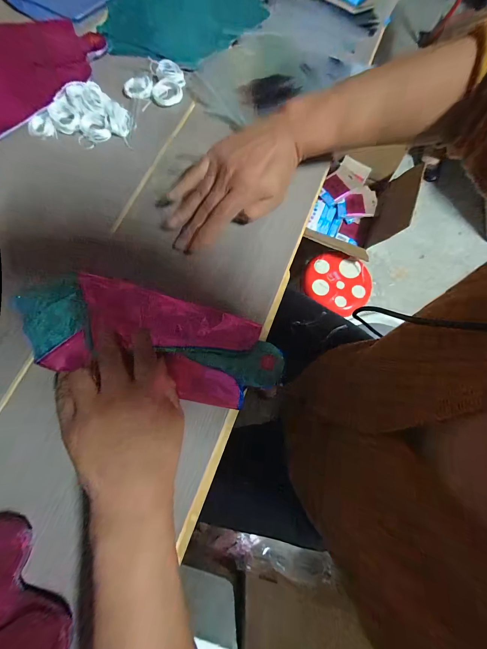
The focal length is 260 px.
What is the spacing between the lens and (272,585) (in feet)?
2.481

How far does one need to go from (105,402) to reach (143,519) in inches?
3.44

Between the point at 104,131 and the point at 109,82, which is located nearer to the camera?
the point at 104,131

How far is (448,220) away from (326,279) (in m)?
0.822

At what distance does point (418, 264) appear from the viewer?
45.99 inches

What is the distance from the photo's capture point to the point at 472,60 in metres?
0.220

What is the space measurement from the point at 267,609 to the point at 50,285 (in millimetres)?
931

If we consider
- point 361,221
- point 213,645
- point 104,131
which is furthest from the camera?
point 361,221

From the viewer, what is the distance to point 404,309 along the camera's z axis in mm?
1092

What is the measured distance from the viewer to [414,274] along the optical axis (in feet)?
3.794

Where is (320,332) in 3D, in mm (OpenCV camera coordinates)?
(160, 16, 532)

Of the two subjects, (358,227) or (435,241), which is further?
(435,241)

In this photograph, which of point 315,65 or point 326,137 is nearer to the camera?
point 326,137

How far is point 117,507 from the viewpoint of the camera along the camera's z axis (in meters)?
0.169

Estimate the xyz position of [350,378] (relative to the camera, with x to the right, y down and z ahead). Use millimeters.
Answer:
(194, 97, 462)

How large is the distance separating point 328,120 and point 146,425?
0.338 m

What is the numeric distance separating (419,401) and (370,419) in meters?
0.083

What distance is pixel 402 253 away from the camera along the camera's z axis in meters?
1.185

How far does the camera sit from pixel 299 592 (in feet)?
2.462

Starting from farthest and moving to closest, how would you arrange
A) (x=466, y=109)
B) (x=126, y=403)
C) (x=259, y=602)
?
(x=259, y=602) → (x=466, y=109) → (x=126, y=403)

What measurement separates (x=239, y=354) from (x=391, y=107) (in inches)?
11.19

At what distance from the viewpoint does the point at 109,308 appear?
263 mm

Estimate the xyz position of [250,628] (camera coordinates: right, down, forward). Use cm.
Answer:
(1.7, 72.6, 61.0)
